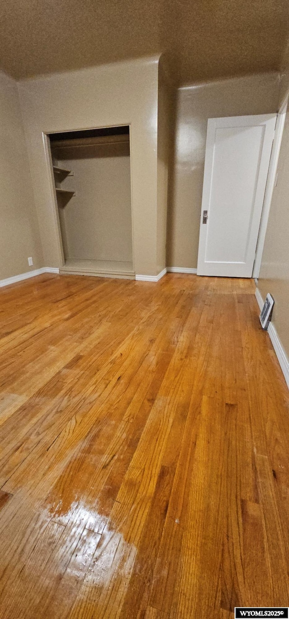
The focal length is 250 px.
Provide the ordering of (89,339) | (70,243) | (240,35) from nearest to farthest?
1. (89,339)
2. (240,35)
3. (70,243)

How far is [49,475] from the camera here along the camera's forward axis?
98 centimetres

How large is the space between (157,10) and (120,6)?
1.03ft

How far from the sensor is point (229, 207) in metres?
3.54

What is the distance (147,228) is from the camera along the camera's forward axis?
341 cm

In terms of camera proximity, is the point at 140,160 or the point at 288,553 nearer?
the point at 288,553

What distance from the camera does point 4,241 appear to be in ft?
11.3

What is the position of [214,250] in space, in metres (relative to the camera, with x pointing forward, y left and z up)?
(3.76, -1.03, 0.87)

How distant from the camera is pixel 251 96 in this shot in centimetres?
321

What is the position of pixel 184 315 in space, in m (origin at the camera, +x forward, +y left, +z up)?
(2.49, -0.40, -0.06)

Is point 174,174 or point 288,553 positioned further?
point 174,174

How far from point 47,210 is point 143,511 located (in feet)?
13.1

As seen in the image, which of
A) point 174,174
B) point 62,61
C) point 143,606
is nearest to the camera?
point 143,606

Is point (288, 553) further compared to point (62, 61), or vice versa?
point (62, 61)

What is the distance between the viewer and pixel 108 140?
3873mm

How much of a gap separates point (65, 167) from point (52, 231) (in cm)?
128

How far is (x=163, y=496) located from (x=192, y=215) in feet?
11.9

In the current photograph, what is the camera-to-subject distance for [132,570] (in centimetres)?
71

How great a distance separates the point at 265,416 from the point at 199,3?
3.16 meters

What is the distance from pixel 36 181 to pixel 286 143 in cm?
325

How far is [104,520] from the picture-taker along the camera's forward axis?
2.73ft

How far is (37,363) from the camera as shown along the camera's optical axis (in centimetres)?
172

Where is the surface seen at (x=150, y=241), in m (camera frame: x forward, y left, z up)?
(3.46, -0.08, 0.93)
